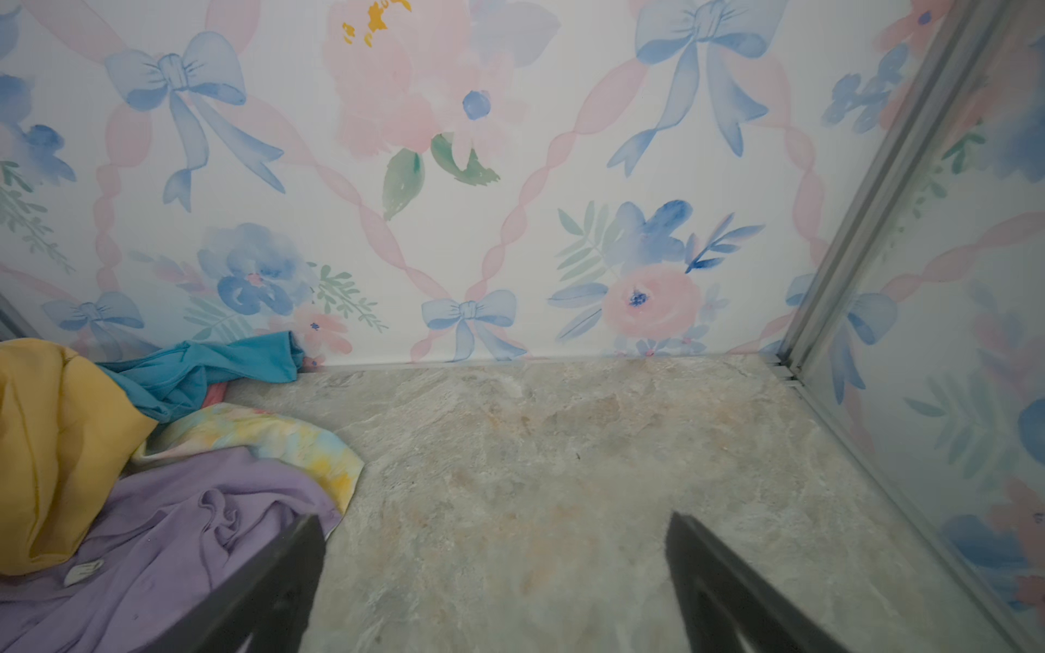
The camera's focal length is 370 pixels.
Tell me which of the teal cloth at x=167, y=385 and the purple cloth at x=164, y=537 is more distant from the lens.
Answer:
The teal cloth.
